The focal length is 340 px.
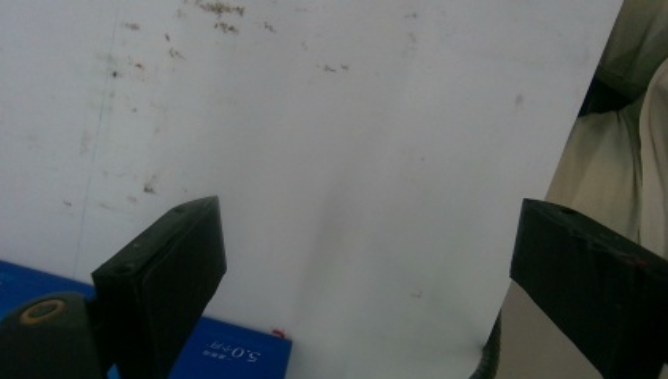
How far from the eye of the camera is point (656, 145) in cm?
33.4

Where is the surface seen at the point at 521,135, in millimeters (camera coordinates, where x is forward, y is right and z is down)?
(222, 121, -35)

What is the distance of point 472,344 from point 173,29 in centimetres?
29.3

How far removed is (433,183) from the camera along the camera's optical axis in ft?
0.75

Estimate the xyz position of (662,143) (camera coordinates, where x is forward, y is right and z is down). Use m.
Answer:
(0.330, 0.315, -0.044)

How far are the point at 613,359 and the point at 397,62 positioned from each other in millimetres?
188

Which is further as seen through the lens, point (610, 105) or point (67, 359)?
point (610, 105)

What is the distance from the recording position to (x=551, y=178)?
22.7 centimetres

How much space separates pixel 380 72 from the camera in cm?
21.6

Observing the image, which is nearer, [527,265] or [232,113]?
[527,265]

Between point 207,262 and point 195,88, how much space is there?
0.17 m

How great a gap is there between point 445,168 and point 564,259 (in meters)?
0.15

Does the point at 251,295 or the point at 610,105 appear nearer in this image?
the point at 251,295

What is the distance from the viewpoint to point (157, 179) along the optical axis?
0.750 ft

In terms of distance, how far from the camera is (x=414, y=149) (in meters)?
0.22

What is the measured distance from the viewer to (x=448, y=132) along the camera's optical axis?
0.22 m

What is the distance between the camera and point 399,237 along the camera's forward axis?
9.18 inches

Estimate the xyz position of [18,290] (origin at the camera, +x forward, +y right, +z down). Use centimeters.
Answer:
(21.8, -20.3, 6.5)

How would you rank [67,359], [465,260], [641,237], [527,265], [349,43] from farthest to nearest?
[641,237] → [465,260] → [349,43] → [527,265] → [67,359]

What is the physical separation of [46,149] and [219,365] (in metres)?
0.18

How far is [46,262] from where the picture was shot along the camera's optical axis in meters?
0.24

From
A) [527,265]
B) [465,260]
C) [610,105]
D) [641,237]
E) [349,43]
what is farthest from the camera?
[610,105]

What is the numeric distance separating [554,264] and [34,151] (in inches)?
11.60
